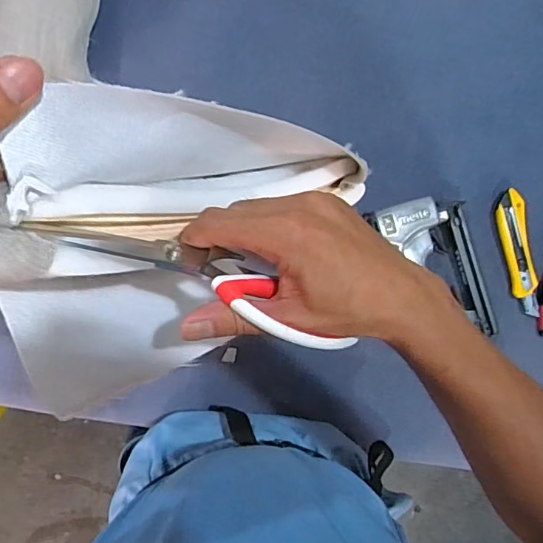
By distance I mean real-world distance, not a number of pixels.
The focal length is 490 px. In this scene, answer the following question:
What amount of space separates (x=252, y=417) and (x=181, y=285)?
0.873 ft

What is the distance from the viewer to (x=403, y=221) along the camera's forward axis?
599 mm

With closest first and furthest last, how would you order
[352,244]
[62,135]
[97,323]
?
[62,135] → [352,244] → [97,323]

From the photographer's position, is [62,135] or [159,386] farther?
[159,386]

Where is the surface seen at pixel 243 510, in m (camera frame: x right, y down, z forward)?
(-0.020, 0.174, 0.351)

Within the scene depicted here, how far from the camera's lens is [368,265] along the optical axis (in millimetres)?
264

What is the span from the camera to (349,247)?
0.262 meters

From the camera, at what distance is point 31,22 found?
1.945ft

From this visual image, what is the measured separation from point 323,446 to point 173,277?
0.971 feet

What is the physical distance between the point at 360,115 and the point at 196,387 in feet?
1.361

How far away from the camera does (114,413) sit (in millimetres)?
624

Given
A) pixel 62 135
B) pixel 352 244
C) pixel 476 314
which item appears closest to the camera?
pixel 62 135

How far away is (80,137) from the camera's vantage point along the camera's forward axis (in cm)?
24.3

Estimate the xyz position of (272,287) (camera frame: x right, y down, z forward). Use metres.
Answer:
(0.001, 0.010, 0.283)

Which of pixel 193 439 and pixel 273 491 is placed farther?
pixel 193 439

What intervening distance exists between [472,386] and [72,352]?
0.760ft

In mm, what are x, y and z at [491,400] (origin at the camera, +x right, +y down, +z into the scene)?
(129, 75, 274)

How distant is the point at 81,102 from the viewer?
0.241m

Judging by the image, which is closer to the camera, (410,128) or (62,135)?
(62,135)

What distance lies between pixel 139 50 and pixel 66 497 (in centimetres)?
118.0

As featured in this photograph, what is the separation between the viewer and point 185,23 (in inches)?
26.26

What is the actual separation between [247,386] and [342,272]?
1.275 feet

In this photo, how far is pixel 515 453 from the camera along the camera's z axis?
10.92 inches
